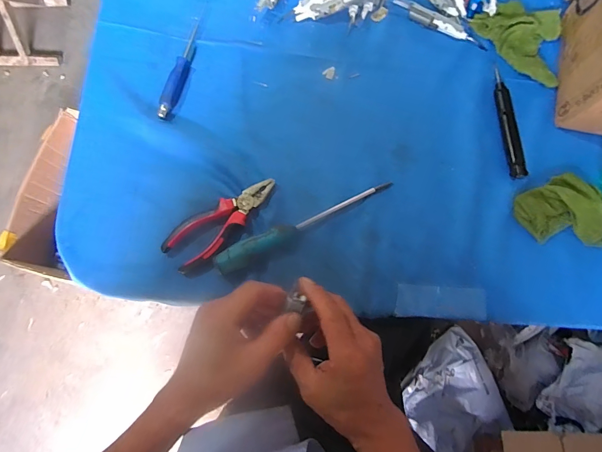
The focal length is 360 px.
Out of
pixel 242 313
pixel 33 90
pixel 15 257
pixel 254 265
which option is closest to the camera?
pixel 242 313

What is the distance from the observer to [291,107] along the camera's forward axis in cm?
50.8

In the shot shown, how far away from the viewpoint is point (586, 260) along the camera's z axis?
0.472 metres

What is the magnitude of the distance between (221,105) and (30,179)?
0.731 metres

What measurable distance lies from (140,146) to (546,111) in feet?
1.825

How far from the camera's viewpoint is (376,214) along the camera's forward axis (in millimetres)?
472

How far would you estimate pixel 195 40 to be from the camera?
516mm

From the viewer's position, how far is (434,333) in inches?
41.14

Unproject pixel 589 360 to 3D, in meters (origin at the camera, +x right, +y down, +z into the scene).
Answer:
(0.694, 0.324, 0.864)

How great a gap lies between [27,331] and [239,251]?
3.219ft

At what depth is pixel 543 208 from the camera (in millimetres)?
452

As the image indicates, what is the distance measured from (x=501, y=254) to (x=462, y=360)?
68.0 cm

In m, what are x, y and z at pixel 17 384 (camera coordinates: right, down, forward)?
(-0.805, 0.448, 1.017)

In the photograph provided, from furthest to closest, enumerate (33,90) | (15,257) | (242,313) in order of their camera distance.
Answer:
(33,90) → (15,257) → (242,313)

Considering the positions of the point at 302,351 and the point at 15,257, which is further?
the point at 15,257

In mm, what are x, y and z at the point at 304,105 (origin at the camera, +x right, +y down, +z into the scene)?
(5, -172, 509)

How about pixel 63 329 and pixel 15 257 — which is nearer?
pixel 15 257

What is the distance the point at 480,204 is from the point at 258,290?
320mm

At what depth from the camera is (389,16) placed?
533 millimetres

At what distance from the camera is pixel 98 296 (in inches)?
41.68

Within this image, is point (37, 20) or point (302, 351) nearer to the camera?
point (302, 351)

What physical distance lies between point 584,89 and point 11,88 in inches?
59.81

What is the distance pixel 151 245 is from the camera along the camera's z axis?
17.93 inches
